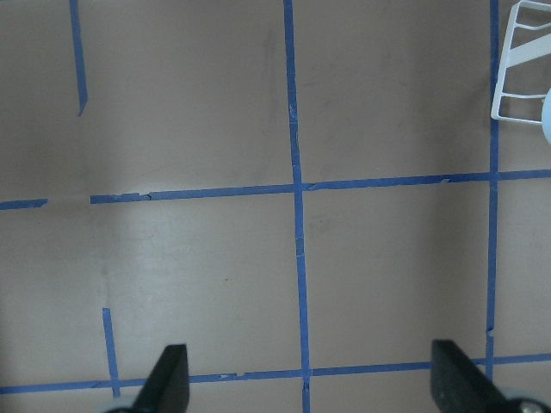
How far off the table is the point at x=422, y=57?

0 mm

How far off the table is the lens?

483 mm

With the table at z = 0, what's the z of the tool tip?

332 mm

